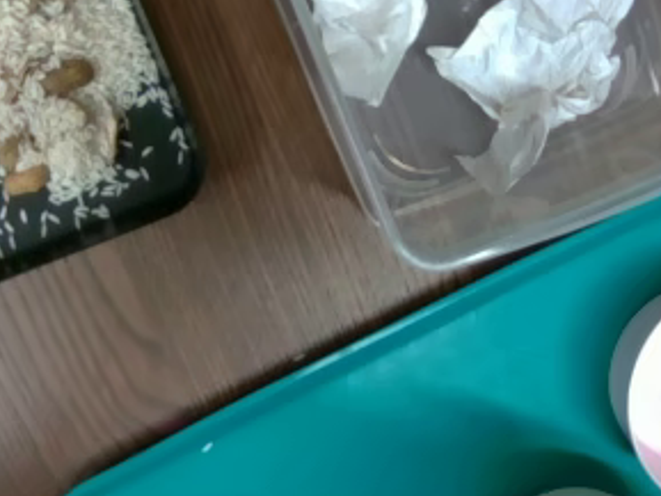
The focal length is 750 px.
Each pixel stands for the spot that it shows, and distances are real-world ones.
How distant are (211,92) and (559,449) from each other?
0.865 feet

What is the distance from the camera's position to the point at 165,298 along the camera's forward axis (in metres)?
0.374

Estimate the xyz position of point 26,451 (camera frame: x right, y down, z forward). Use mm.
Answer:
(-154, 103, 376)

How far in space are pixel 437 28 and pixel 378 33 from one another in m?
0.055

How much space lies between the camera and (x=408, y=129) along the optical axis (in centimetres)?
37.3

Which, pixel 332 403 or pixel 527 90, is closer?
pixel 527 90

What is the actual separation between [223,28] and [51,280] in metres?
0.150

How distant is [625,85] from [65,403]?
1.076ft

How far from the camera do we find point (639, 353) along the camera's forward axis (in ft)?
1.169

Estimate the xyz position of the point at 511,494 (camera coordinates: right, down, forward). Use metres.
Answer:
(0.099, 0.135, 0.403)

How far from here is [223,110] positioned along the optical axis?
367 millimetres

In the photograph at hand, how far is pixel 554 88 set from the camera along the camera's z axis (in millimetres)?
348

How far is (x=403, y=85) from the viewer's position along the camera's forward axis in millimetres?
369

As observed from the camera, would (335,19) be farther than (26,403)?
No

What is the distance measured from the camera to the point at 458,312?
0.386 meters

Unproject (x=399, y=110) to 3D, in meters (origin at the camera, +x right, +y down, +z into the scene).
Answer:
(0.034, -0.068, 0.371)

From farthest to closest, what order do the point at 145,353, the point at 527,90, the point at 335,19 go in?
the point at 145,353, the point at 527,90, the point at 335,19

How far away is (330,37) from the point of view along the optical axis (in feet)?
1.050

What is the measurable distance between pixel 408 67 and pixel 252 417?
194 millimetres

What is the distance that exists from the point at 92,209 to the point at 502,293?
21.2 cm

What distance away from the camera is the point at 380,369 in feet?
1.273

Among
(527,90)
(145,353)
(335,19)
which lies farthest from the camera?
(145,353)
